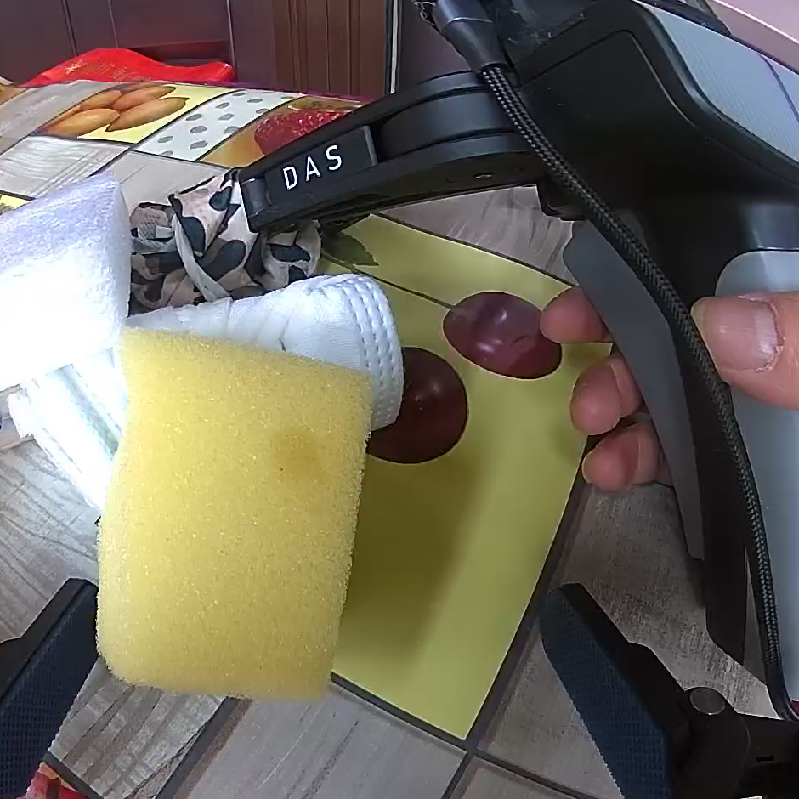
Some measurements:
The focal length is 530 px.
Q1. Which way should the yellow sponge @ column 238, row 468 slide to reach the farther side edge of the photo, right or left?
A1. Right.

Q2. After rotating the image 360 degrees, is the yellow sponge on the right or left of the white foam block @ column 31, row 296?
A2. Right.

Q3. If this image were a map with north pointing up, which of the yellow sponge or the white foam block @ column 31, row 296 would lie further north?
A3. The white foam block.

